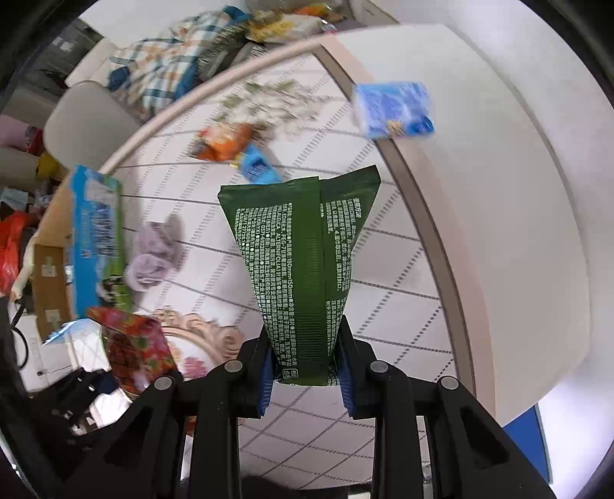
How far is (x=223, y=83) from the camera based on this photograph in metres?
0.287

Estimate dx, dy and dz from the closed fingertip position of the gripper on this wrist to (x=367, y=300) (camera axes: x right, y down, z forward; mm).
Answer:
(62, 4, 104)

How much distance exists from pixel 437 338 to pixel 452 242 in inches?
4.09

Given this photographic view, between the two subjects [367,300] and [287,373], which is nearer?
[287,373]

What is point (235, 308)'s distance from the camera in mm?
261

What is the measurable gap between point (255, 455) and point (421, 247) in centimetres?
34.8

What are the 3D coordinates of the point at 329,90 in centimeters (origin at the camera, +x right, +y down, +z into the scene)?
(3.3, -22.5, 25.3)

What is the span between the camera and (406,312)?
0.225 metres

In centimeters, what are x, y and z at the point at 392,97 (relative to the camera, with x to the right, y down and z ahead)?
(9.8, -18.2, 20.4)

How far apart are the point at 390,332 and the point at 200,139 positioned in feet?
0.986

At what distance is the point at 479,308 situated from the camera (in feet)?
0.679

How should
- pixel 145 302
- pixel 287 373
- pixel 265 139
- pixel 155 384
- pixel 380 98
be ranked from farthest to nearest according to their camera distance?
pixel 145 302
pixel 265 139
pixel 380 98
pixel 287 373
pixel 155 384

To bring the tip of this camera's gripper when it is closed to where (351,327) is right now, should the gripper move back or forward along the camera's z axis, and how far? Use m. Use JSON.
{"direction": "forward", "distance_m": 0.106}

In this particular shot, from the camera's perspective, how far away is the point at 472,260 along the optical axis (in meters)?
0.212

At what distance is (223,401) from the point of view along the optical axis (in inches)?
2.37

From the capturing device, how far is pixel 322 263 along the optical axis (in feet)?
0.304

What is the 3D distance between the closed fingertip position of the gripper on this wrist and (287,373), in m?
0.036

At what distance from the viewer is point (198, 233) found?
0.905 feet

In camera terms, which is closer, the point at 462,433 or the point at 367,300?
the point at 462,433

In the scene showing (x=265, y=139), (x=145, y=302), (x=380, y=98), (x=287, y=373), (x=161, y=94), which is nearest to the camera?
(x=287, y=373)

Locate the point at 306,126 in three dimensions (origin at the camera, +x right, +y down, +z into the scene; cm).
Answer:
(0.3, -16.3, 25.5)

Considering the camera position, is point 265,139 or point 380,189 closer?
point 380,189

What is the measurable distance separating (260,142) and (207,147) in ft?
0.218

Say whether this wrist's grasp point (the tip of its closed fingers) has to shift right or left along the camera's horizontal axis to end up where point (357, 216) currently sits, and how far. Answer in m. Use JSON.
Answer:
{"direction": "right", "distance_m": 0.021}

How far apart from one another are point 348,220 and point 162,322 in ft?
1.002

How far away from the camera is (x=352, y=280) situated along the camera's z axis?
237 mm

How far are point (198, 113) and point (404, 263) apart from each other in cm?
36.1
